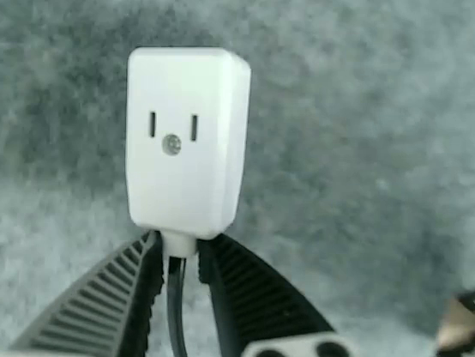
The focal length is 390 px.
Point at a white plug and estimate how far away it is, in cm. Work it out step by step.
Pixel: (187, 93)
Endpoints: (184, 257), (190, 48)
Span in the image = sqrt((190 - 184)^2 + (257 - 48)^2) = 209 px
Actual span: about 6.2 cm
Distance from the camera = focal length * actual span / span in the image = 390 * 6.2 / 209 = 11.6 cm
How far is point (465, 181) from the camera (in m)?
0.167
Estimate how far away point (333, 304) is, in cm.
19.3
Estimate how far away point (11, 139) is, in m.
0.125
